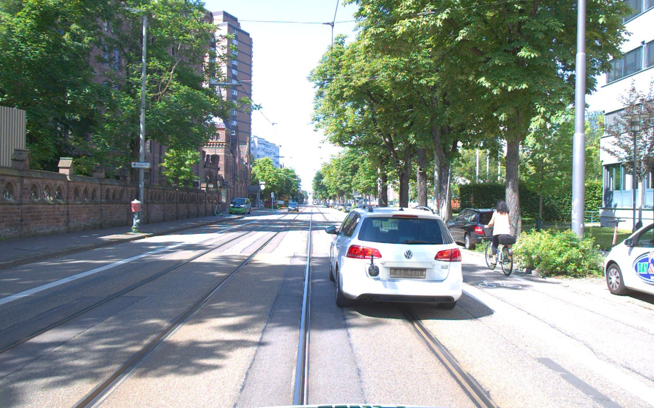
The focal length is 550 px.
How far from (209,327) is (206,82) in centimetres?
3694

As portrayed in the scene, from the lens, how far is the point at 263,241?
20313mm

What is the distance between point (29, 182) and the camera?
18.4 metres

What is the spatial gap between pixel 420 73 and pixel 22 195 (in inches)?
561

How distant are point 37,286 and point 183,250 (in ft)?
24.5

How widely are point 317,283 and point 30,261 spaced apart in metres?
8.01

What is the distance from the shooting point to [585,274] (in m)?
12.8

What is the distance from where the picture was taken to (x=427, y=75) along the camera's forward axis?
2403 centimetres

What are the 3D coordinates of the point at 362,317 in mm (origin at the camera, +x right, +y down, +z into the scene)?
(395, 1463, 7201)

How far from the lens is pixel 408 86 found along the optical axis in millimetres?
25635

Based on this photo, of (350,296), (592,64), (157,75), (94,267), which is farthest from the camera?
(157,75)

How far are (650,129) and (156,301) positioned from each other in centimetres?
2553

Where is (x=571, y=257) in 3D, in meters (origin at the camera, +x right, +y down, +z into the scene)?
(5.77, 1.30, 13.29)

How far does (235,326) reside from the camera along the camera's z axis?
21.5ft

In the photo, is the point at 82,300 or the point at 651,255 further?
the point at 651,255

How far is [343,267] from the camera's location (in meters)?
7.57

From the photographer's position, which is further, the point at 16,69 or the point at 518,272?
the point at 16,69

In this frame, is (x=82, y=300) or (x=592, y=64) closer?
(x=82, y=300)

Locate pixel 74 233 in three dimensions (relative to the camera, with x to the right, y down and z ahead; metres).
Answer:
(-10.13, 1.21, 21.62)

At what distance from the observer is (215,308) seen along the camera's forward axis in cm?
770

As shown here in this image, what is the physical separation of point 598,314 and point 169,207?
31947 mm

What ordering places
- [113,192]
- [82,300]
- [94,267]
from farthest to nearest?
[113,192]
[94,267]
[82,300]

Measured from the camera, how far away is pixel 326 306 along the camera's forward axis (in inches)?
313
